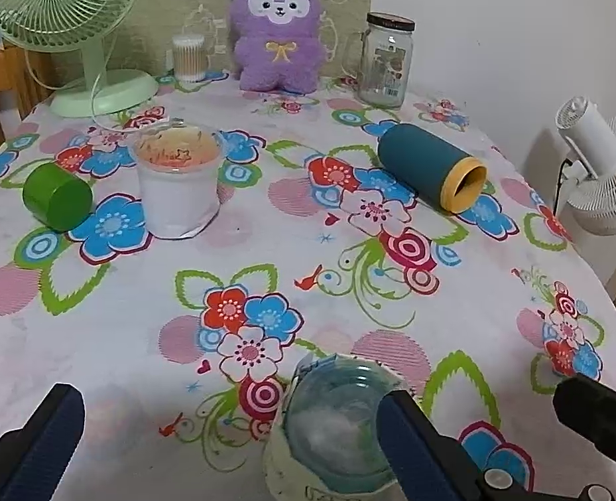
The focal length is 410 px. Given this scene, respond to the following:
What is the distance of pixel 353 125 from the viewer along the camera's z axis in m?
0.533

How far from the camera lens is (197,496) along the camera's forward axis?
178mm

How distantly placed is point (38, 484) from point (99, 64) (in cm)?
61.3

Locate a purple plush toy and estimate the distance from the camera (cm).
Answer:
(276,28), 53.9 cm

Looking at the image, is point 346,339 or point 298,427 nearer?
point 298,427

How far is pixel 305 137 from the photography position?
0.488 meters

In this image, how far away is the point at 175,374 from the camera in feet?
0.759

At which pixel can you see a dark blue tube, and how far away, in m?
[429,170], 0.385 m

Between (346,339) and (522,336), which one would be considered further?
(522,336)

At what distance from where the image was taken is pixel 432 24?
2.132 ft

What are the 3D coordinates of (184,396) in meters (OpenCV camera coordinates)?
(-0.071, 0.086, 0.221)

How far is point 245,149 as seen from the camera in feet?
1.462

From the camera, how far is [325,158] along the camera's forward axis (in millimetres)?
441

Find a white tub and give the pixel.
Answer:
[177,190]

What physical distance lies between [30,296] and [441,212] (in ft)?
1.245

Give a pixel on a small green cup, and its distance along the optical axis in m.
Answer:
(56,197), 0.288 m

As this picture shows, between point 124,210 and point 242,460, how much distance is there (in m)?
0.250

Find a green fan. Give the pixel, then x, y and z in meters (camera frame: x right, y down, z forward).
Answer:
(64, 8), at (-0.272, -0.303, 0.363)

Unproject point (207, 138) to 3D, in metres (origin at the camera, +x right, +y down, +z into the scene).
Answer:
(-0.079, -0.092, 0.317)

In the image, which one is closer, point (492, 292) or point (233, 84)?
point (492, 292)

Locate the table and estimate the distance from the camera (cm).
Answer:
(104, 346), 23.7 cm

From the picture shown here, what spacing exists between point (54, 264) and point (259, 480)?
0.234 metres

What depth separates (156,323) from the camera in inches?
10.14
